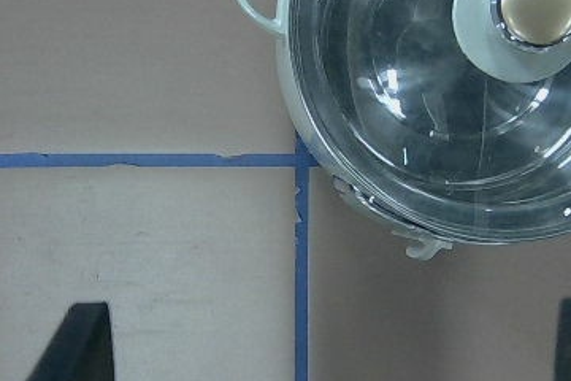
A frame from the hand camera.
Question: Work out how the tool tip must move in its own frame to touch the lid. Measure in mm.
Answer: 89 mm to the right, 56 mm up and 206 mm forward

